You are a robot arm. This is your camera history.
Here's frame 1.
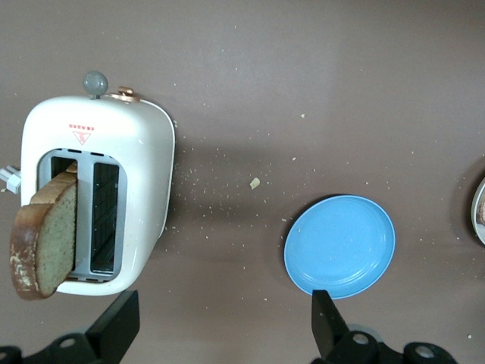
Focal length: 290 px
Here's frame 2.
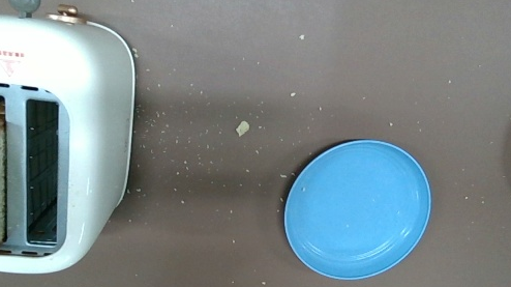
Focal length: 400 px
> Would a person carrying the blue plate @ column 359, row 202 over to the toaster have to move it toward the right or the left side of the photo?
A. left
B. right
A
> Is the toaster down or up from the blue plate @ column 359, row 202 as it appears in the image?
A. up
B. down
A
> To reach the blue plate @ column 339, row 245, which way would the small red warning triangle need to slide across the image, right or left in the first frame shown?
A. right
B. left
A
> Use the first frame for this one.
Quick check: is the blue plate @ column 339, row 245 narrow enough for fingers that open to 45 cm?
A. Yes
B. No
A
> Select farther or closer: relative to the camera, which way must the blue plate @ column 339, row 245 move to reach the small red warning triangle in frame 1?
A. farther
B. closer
B
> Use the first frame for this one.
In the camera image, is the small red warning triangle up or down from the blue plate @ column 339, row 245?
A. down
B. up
B
